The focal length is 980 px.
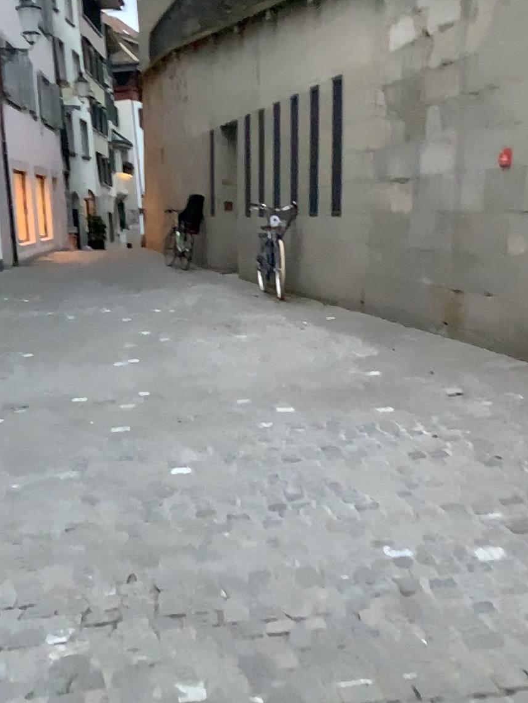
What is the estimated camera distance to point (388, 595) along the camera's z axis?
3032 mm

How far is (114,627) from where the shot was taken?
2.92m

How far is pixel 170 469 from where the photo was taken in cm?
456

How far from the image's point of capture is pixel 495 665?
2541mm

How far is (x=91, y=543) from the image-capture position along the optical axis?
12.0ft

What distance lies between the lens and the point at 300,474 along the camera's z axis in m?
4.38

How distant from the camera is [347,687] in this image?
2477mm

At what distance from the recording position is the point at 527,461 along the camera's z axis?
4.38m

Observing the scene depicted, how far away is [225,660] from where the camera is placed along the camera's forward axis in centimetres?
267
